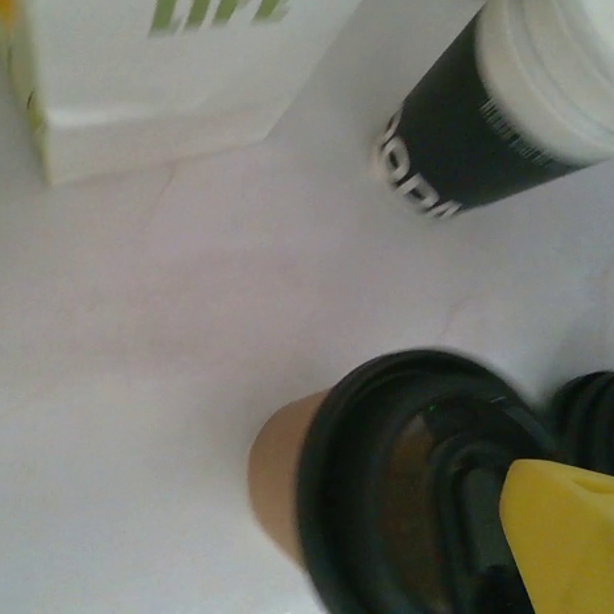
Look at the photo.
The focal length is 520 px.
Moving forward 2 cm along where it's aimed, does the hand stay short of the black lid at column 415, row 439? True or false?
True
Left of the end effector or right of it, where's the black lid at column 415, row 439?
Right
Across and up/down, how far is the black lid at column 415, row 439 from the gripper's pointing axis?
Right: 4.6 cm, down: 2.0 cm
